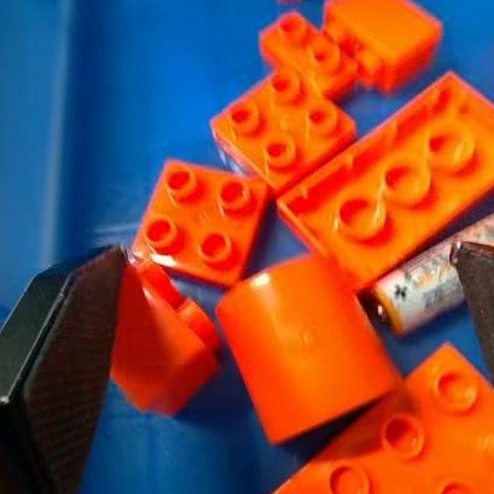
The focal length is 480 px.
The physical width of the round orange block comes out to 2.9 cm.
